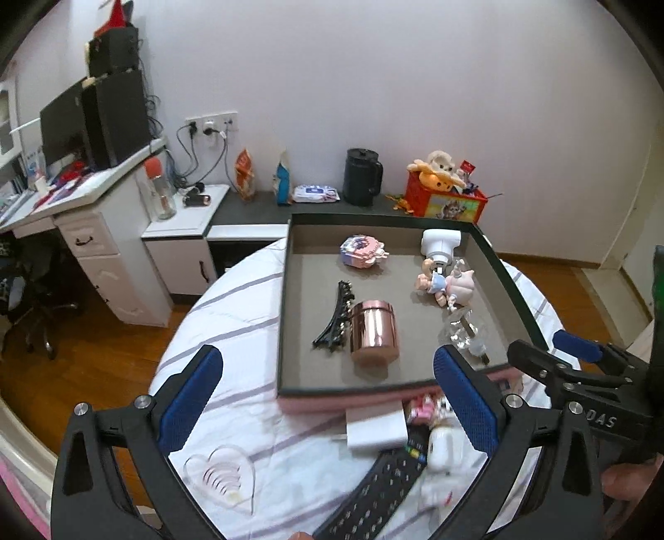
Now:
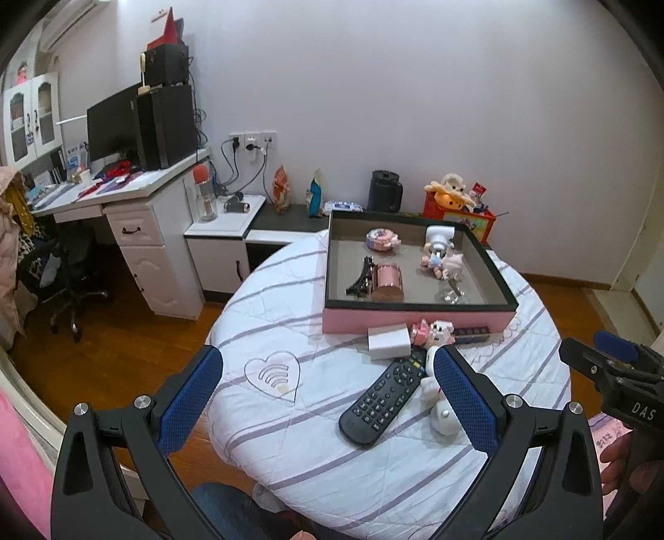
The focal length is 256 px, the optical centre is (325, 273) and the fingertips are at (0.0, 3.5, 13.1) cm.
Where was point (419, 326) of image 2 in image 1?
[420, 404]
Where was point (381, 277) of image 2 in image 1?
[364, 330]
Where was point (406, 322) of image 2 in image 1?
[402, 399]
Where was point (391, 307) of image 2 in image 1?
[377, 389]
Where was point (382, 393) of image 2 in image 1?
[367, 502]
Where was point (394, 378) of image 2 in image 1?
[383, 479]
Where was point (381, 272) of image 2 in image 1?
[364, 322]
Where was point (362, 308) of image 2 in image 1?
[335, 393]
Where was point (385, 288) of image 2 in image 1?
[371, 349]
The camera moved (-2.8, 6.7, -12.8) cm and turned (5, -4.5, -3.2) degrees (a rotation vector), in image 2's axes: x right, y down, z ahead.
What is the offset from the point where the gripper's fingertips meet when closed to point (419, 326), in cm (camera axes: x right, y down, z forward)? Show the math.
Match in image 1: (420, 404)
Lens distortion: too large to triangulate
Depth: about 30.2 cm
Right of the camera: about 11.8 cm
Down from the camera: about 6.7 cm
Offset = (right, down, depth) - fingertips = (11.8, 6.7, 30.2) - (0.0, 3.5, 13.1) = (11.8, 3.2, 17.1) cm
Between the fingers? no
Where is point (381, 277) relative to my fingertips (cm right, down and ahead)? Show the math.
Match in image 1: (364, 330)
Lens distortion: small
Without the rotation = (364, 330) rotated by (-5, 4.5, 3.2) degrees = (382, 358)
Parallax in y = 358 - 277 = 81 px
Pixels from centre = 358 - 273 = 85 px
Depth = (focal length * move down - pixels from centre * move ahead) / parallax = (256 * 6.7 - 85 * (-12.8)) / 81 = (1715.2 - (-1088)) / 81 = 2803.2 / 81 = 34.6 cm
Right of the camera = (x - centre x) * depth / focal length = (381 - 325) * 34.6 / 256 = 7.6 cm
Down from the camera = (y - centre y) * depth / focal length = (277 - 273) * 34.6 / 256 = 0.5 cm
Offset = (right, down, depth) - fingertips = (7.6, 0.5, 34.6) - (0.0, 3.5, 13.1) = (7.6, -3.0, 21.5) cm
Between the fingers? no
